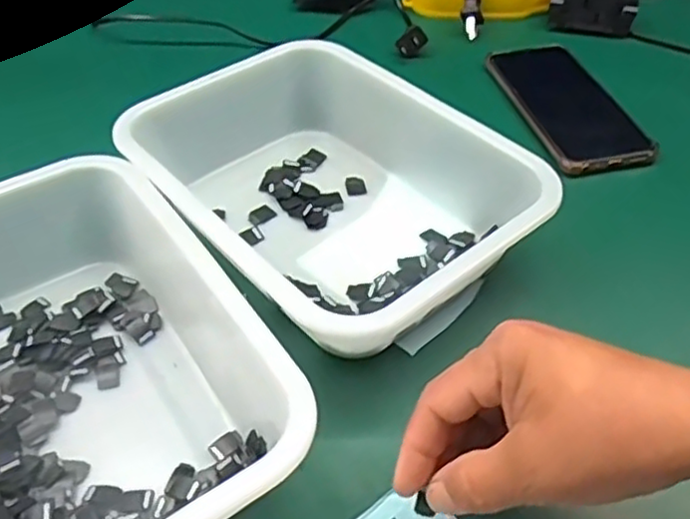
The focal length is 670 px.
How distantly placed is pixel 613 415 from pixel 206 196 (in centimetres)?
31.8

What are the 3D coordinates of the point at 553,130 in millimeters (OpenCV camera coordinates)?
(160, -99, 515)

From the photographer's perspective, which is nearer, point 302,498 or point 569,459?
point 569,459

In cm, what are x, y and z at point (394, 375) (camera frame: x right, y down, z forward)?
(2.8, 6.5, 37.7)

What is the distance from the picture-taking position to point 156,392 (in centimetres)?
36.5

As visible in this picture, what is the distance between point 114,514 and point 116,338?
0.348ft

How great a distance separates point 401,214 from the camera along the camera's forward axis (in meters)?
0.469

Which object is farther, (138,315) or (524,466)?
(138,315)

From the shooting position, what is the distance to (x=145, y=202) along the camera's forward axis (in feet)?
1.267

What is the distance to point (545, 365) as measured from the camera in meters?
0.247

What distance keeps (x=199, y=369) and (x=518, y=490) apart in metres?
0.191

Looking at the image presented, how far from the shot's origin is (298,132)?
52.7 centimetres

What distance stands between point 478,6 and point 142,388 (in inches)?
18.38

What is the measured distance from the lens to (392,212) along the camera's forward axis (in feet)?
1.541

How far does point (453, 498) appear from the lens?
0.893 ft

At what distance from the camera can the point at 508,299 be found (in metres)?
0.423

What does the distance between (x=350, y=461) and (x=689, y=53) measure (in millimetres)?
531

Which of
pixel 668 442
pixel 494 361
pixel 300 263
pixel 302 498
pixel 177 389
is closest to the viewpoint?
pixel 668 442

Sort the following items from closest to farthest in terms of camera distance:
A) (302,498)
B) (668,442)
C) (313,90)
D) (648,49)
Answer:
1. (668,442)
2. (302,498)
3. (313,90)
4. (648,49)

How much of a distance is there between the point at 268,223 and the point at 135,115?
0.113 metres

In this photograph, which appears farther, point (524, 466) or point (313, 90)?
point (313, 90)

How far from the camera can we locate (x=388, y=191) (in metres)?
0.482

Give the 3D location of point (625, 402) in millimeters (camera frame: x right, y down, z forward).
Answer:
(98, 50, 234)
